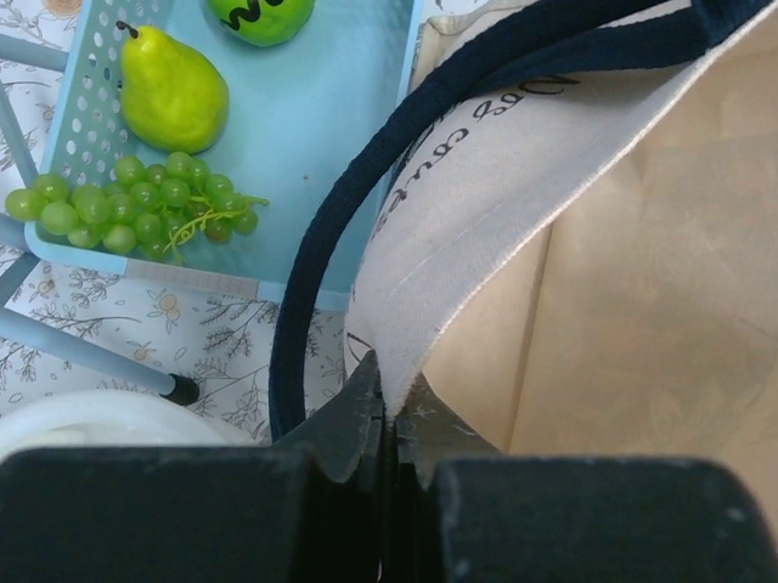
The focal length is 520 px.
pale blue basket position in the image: (x=342, y=146)
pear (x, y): (x=172, y=91)
